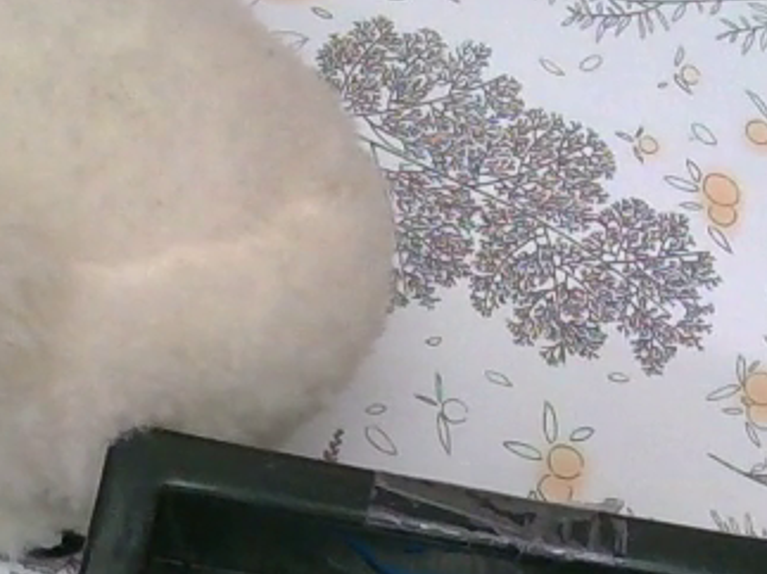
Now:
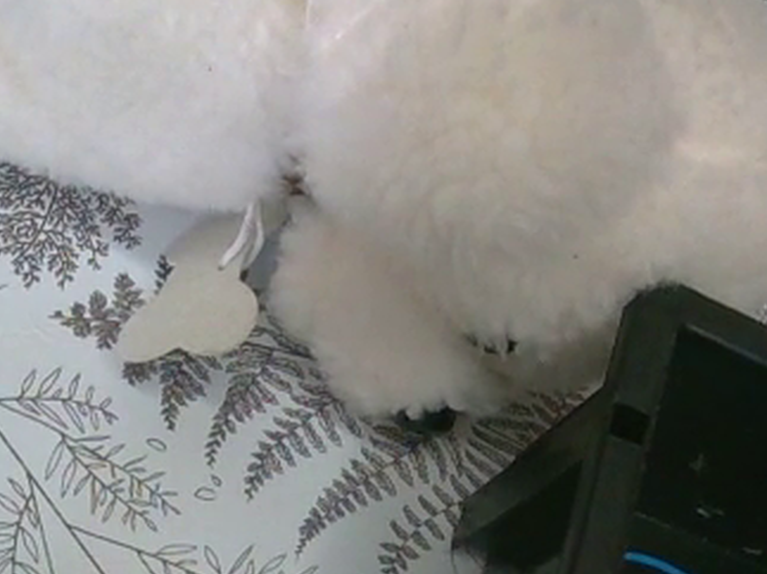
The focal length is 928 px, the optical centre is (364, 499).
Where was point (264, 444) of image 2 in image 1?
out of view
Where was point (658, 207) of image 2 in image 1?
[71, 359]
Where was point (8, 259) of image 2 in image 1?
out of view
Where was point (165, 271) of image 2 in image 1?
out of view
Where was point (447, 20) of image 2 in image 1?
out of view
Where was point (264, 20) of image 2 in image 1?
out of view
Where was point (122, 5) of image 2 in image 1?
out of view
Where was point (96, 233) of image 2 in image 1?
out of view
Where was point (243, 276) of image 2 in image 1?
out of view
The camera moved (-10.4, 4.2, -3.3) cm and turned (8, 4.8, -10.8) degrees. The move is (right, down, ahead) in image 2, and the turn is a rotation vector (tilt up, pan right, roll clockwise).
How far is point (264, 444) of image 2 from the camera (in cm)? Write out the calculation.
Match in image 1: out of view, so can't triangulate
Depth by eye ≈ 23.1 cm
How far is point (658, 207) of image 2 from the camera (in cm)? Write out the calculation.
Match in image 1: (71, 359)
Lens distortion: small
Corrected for the turn = (71, 359) rotated by (-8, -4.8, 10.8) degrees = (9, 426)
Disparity in x = 9 − 658 = -649 px
Pixels from centre = 9 − 364 = -355 px
Depth = (focal length × move right − pixels from centre × move ahead) / disparity = (928 × (-10.4) − (-355) × (-3.3)) / (-649) = (-9651.2 − 1171.5) / (-649) = -10822.7 / (-649) = 16.7 cm
